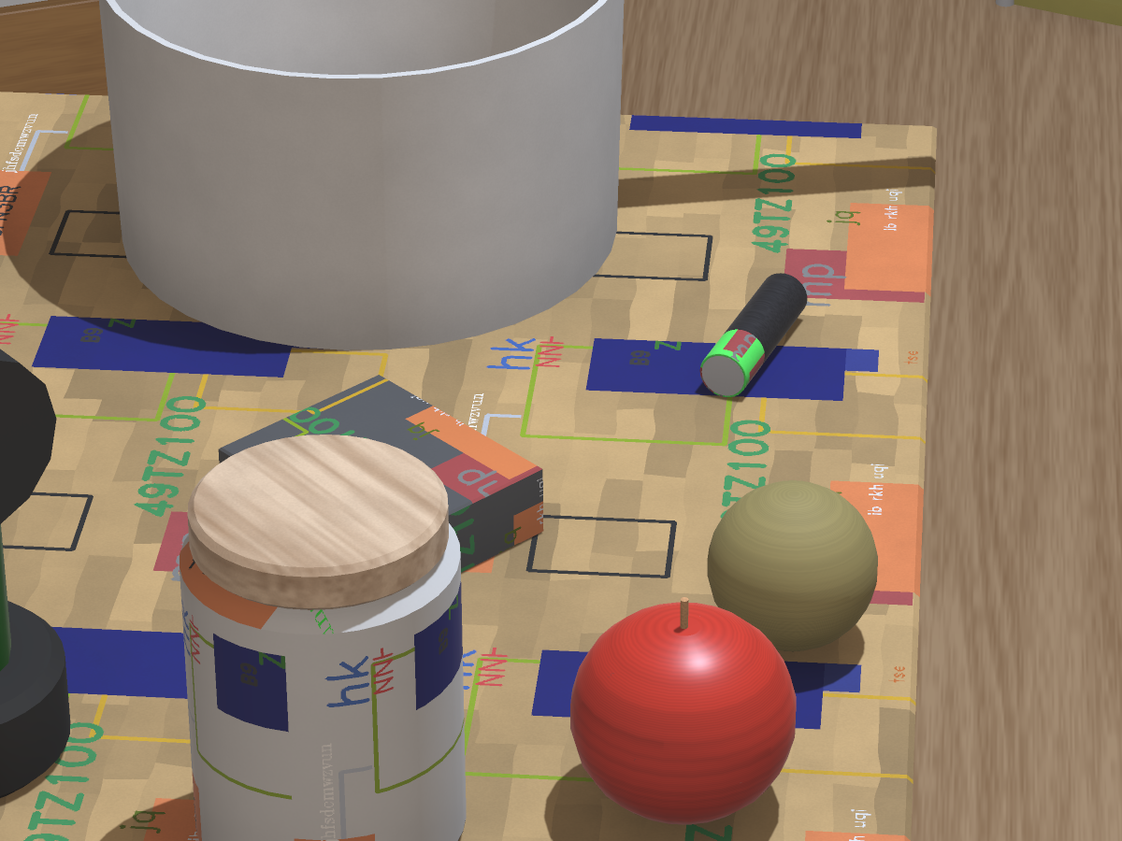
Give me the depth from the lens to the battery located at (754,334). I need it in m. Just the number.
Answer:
1.58
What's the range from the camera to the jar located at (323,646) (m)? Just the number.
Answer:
1.27
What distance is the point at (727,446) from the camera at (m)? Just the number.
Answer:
1.55
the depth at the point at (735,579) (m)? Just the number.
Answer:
1.41
